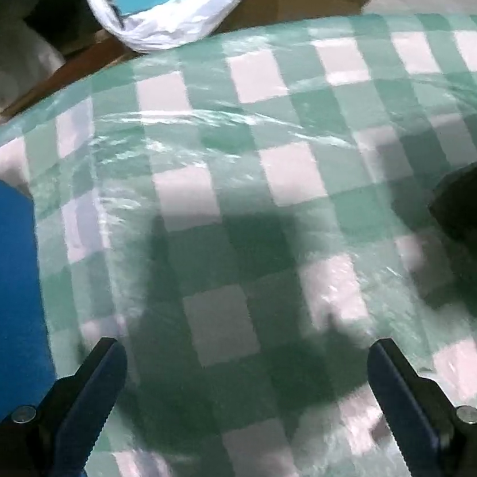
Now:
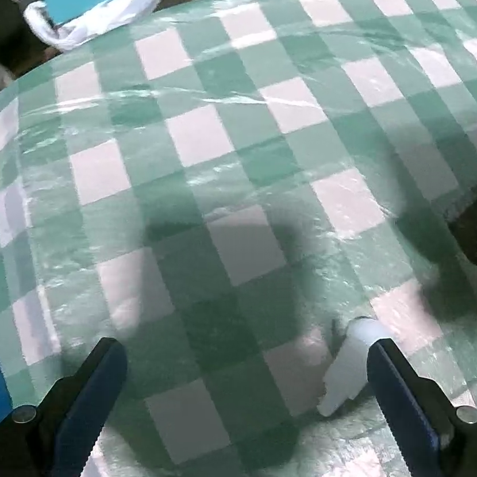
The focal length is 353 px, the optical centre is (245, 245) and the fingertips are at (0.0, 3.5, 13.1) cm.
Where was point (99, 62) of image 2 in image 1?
[187, 74]
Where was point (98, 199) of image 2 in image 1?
[185, 228]
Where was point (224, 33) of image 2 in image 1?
[320, 65]
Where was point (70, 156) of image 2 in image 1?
[155, 175]
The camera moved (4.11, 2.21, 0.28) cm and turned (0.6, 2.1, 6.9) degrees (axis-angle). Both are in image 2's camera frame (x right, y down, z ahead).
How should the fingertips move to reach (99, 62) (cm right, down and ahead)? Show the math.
Same point in image 1: (187, 74)
Lens distortion: too large to triangulate
Estimated depth ≈ 19.9 cm
Right of the camera ≈ -9.8 cm
Down from the camera ≈ -12.2 cm
Offset = (right, down, depth) - fingertips = (-9.8, -12.2, 19.9) - (0.0, 3.5, 13.1) = (-9.8, -15.7, 6.8) cm
Between the fingers? no
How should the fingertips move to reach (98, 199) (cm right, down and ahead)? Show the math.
Same point in image 1: (185, 228)
Lens distortion: too large to triangulate
Estimated depth ≈ 17.8 cm
Right of the camera ≈ -7.9 cm
Down from the camera ≈ -2.5 cm
Offset = (right, down, depth) - fingertips = (-7.9, -2.5, 17.8) - (0.0, 3.5, 13.1) = (-7.9, -6.0, 4.7) cm
Between the fingers? no
